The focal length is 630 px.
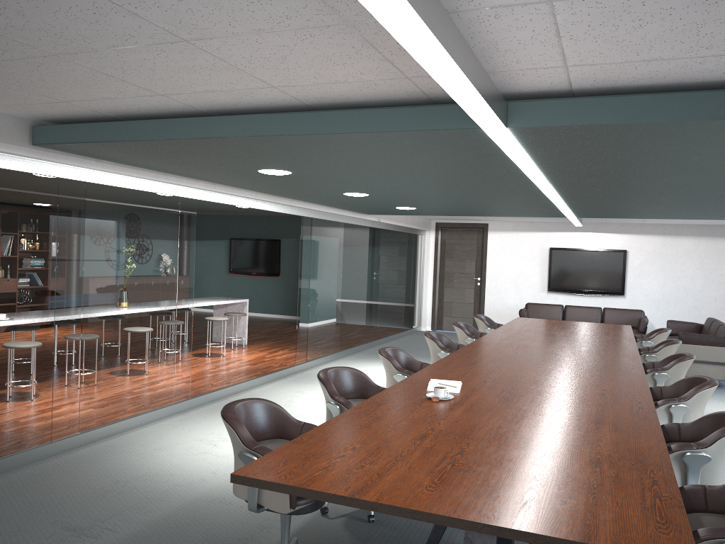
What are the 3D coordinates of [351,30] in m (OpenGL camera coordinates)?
(-0.04, 0.81, -2.10)

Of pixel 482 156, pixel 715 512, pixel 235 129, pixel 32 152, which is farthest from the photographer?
pixel 32 152

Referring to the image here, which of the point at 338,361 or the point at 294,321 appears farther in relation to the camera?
the point at 294,321

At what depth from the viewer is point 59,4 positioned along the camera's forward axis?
1.98 meters

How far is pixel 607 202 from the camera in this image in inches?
233

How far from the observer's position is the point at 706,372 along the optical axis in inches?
304

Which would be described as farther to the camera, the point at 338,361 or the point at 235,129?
the point at 338,361

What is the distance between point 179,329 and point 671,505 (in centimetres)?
435

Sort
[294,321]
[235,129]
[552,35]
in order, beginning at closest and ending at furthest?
[552,35], [235,129], [294,321]

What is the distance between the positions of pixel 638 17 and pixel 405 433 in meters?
1.74

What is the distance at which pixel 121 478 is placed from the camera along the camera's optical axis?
12.8 ft

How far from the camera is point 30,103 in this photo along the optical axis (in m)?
3.42

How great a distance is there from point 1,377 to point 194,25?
9.28ft

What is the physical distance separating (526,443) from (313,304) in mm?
5485

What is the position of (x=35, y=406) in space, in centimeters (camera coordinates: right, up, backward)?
(-214, -88, -412)

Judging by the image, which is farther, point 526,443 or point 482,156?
point 482,156

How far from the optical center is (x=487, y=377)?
12.9 ft

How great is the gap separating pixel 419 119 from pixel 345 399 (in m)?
1.54

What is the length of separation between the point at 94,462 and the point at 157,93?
8.22ft

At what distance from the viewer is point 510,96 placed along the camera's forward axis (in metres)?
2.87

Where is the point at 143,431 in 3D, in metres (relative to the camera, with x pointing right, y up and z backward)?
(-1.71, -1.24, -4.91)

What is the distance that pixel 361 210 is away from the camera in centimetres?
824

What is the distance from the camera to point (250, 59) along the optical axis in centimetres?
247
